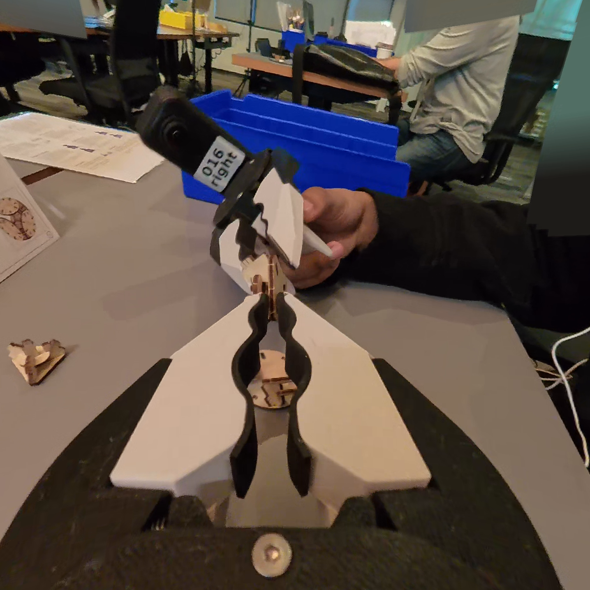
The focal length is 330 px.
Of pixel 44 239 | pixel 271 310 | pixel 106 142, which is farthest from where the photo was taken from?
pixel 106 142

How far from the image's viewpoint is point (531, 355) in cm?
41.5

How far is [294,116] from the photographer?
0.557 metres

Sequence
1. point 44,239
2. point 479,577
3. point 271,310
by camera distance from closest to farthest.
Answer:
point 479,577 → point 271,310 → point 44,239

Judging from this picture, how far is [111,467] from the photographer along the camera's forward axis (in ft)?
0.200

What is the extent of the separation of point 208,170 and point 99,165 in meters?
0.295

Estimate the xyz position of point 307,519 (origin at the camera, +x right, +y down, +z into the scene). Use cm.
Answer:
(0.6, 12.2, 16.6)

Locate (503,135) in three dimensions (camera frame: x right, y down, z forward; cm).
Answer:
(103.2, -77.7, 181.9)

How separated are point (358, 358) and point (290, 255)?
0.093 meters

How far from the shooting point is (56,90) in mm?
1867

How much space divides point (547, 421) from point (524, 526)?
0.858ft

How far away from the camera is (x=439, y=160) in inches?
68.37

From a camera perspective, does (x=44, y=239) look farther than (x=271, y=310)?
Yes

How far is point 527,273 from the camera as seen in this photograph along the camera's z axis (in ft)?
1.208

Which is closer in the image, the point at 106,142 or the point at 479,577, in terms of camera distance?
the point at 479,577

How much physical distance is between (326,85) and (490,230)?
1.448 metres

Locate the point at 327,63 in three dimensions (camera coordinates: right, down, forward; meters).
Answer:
(0.115, -0.890, 1.410)

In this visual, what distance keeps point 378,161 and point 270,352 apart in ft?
0.837

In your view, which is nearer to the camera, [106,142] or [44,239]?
[44,239]

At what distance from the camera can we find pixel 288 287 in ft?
0.783

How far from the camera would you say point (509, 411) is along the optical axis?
25.9 cm

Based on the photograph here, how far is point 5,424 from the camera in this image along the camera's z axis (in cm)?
17.3

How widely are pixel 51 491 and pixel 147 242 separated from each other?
1.079ft
